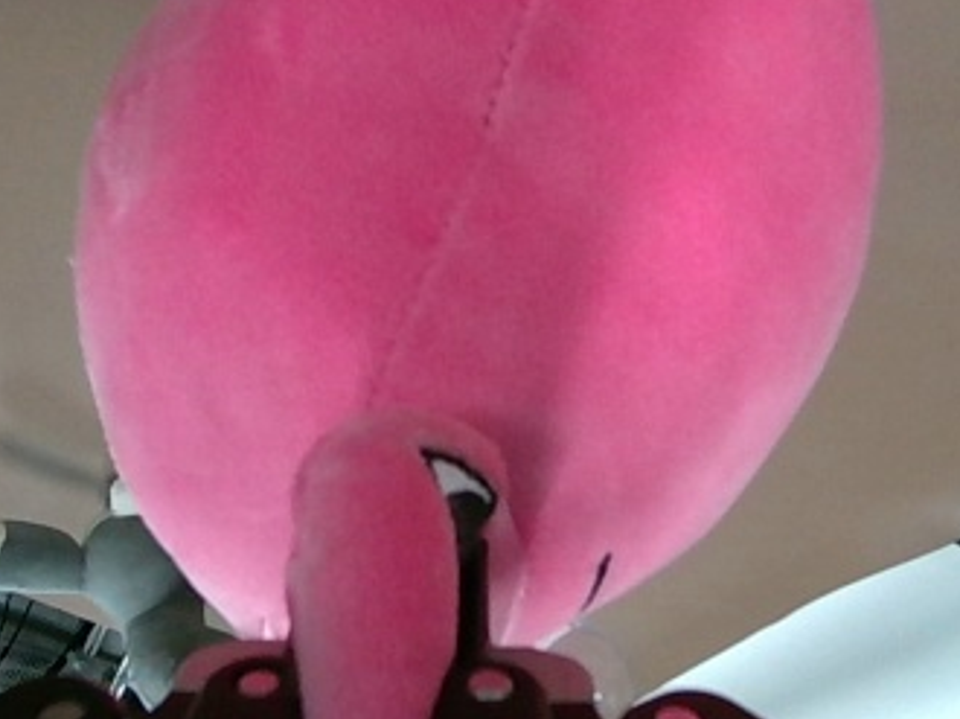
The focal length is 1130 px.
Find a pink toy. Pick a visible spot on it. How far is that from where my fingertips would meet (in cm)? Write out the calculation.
Where the fingertips would meet: pixel (403, 651), depth: about 16.4 cm
Pink toy: pixel (481, 176), depth: about 16.7 cm
Ahead = object depth - fingertip depth = 16.7 - 16.4 = 0.3 cm
Right of the fingertips: about 1.1 cm
Down from the fingertips: about -6.9 cm
Distance = sqrt(ahead^2 + right^2 + down^2) = sqrt(0.3^2 + 1.1^2 + (-6.9)^2) = 7.0 cm
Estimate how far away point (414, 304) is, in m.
0.161
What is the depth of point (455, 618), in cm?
12.7
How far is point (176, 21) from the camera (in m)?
0.192
